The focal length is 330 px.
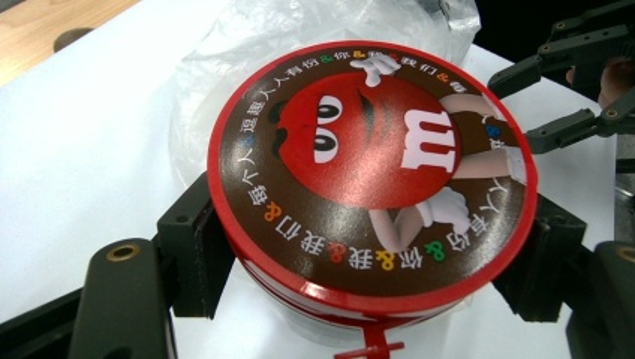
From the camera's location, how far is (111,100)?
0.263m

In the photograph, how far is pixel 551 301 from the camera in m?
0.077

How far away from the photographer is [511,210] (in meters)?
0.070

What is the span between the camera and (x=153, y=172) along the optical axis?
0.240 metres

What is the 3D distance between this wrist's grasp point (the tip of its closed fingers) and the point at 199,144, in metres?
0.137

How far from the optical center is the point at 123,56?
0.944 feet

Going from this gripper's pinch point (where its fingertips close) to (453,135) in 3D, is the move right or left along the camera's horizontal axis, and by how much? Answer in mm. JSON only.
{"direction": "right", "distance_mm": 23}

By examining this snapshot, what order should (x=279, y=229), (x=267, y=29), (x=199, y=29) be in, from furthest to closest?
(x=199, y=29) > (x=267, y=29) > (x=279, y=229)

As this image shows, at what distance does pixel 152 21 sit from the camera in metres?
0.315

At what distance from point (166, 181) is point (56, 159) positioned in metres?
0.080

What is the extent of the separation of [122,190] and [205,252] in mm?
192

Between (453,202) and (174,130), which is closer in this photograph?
(453,202)

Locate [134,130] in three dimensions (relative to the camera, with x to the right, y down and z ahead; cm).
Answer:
(-14.4, -3.9, 25.4)

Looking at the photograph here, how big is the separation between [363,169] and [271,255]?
0.028 meters

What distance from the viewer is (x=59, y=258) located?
20.3 cm

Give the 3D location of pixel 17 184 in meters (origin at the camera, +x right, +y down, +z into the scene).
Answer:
(-0.205, 0.003, 0.220)

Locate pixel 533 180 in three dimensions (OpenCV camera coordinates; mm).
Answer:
(49, 0, 74)

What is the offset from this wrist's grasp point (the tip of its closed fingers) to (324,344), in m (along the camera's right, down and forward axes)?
(-0.006, 0.102, 0.091)

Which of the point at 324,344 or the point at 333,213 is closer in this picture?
the point at 333,213

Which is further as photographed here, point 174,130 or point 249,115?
point 174,130

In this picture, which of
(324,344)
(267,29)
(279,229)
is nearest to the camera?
(279,229)

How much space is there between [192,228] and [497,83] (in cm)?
25.6

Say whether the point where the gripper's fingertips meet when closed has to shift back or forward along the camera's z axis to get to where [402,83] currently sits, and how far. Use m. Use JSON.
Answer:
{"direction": "back", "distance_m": 0.024}

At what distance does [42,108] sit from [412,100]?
11.52 inches

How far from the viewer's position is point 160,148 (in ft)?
0.822

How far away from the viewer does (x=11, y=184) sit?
0.220m

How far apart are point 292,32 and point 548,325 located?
291 mm
